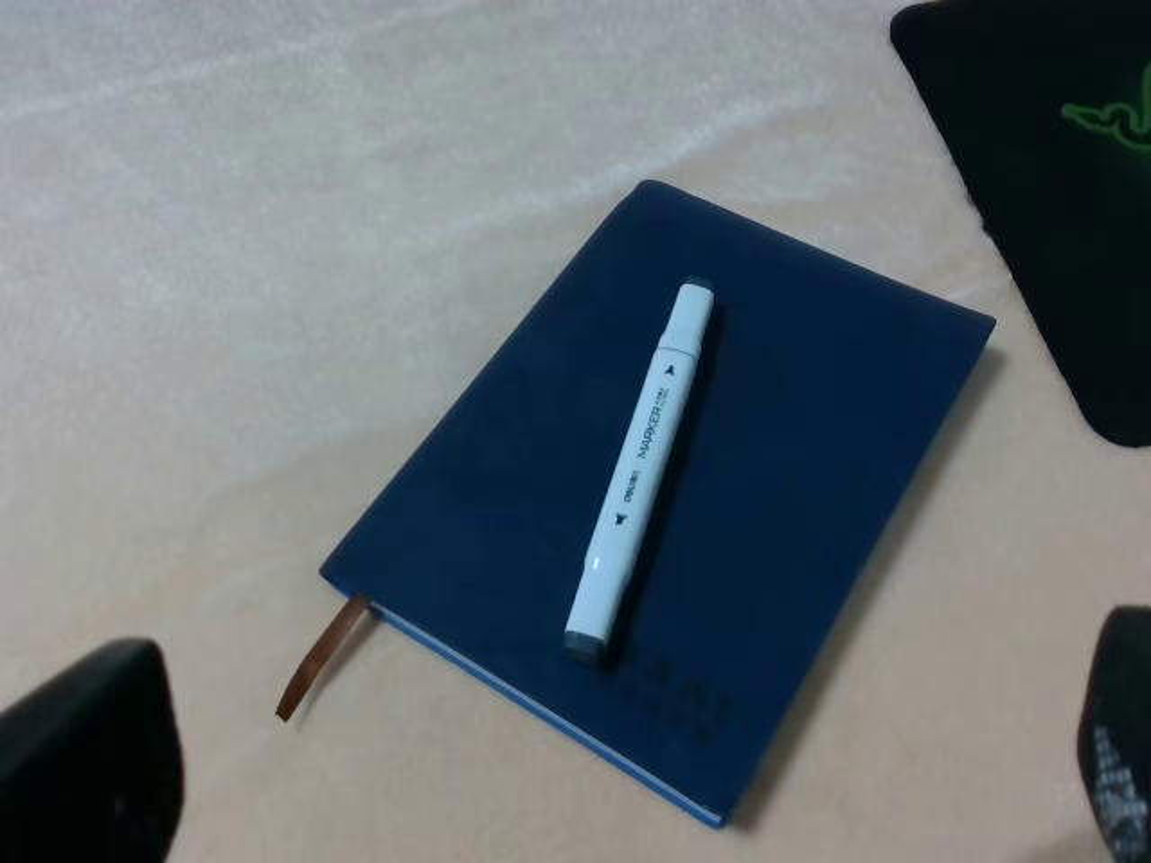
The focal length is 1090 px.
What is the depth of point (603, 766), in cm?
33.2
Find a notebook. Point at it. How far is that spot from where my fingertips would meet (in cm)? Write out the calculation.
Where the fingertips would meet: pixel (615, 703), depth: about 12.4 cm
Notebook: pixel (810, 468), depth: about 37.6 cm
Ahead = object depth - fingertip depth = 37.6 - 12.4 = 25.2 cm
Right of the fingertips: about 7.4 cm
Down from the fingertips: about -2.0 cm
Distance = sqrt(ahead^2 + right^2 + down^2) = sqrt(25.2^2 + 7.4^2 + (-2.0)^2) = 26.3 cm
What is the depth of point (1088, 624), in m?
0.356
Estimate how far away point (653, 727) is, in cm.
33.1
